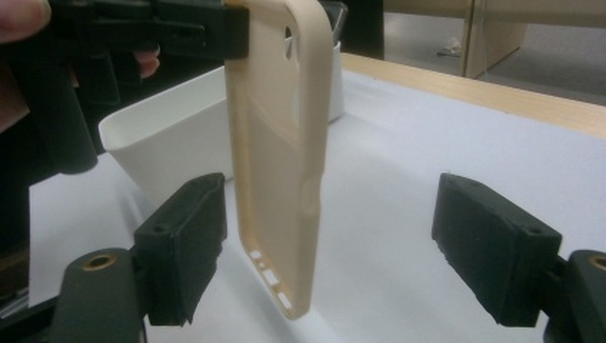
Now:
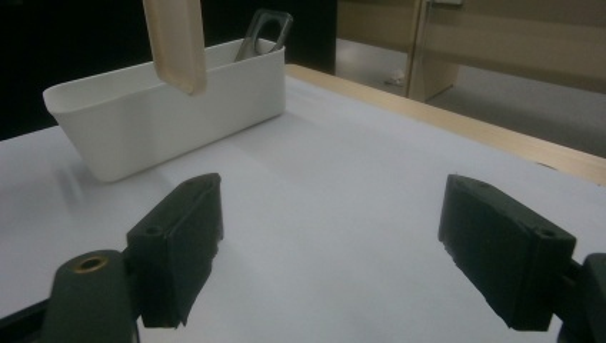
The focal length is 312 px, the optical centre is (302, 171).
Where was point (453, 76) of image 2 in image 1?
[520, 37]
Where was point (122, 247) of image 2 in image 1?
hidden
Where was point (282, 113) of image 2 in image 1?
[341, 115]
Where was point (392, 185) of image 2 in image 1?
hidden
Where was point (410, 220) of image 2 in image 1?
hidden
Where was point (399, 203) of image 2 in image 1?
hidden
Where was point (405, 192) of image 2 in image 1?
hidden
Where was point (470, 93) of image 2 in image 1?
[542, 55]
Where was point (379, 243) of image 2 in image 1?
hidden
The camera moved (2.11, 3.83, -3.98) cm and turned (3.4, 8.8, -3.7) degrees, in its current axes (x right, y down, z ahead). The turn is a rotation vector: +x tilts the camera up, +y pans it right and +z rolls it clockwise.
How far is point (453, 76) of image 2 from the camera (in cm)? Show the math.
Same point in image 1: (520, 37)
Lens distortion: small
With the camera's turn undone = (520, 37) rotated by (-3.4, -8.8, 3.7) degrees = (458, 80)
Parallax in x = 458 - 453 = 5 px, too small to triangulate
Estimated depth ~ 215.4 cm
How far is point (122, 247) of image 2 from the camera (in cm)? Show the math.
Same point in image 1: hidden, so can't triangulate
Estimated depth ~ 27.5 cm
